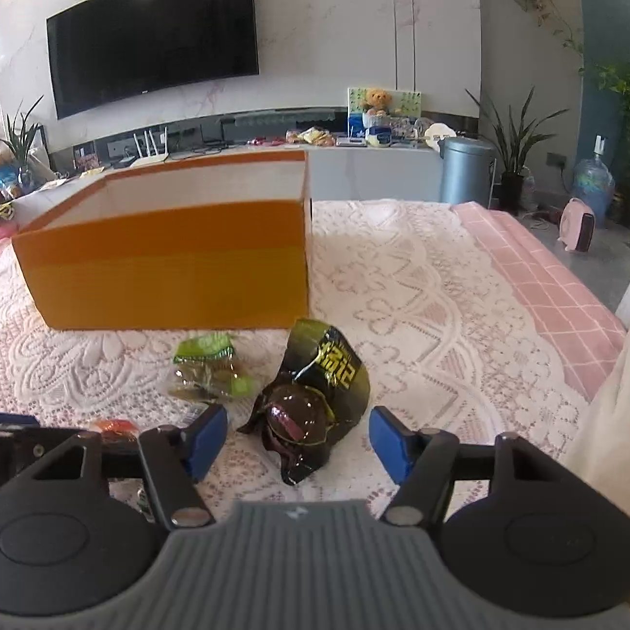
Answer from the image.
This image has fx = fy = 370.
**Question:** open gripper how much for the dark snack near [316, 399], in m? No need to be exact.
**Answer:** ~0.06 m.

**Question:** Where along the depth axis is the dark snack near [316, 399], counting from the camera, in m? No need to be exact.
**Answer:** ~0.23 m.

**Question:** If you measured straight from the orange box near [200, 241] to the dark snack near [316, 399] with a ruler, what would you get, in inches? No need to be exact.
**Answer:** ~6 in.

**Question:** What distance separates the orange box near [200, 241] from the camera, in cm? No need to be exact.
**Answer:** ~27 cm.

